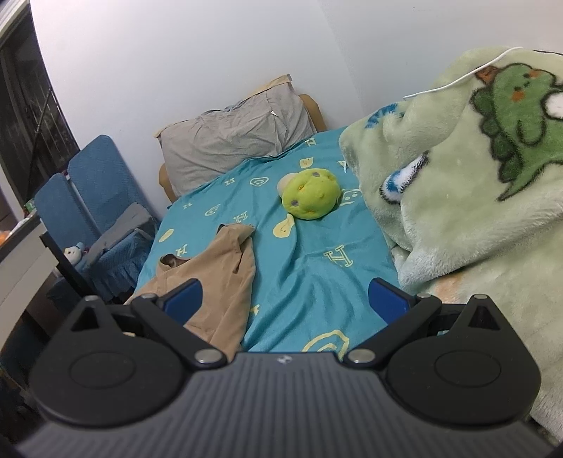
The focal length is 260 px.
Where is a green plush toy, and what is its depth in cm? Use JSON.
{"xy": [309, 193], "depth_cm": 56.0}
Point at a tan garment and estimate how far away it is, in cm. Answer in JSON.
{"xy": [225, 269], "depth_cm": 47.8}
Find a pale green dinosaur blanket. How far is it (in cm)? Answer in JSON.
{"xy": [458, 169], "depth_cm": 20.5}
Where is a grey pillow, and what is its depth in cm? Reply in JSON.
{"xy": [204, 147], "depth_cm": 106.2}
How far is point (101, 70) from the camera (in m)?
1.03
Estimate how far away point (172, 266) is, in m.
0.59
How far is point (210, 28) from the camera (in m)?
1.02
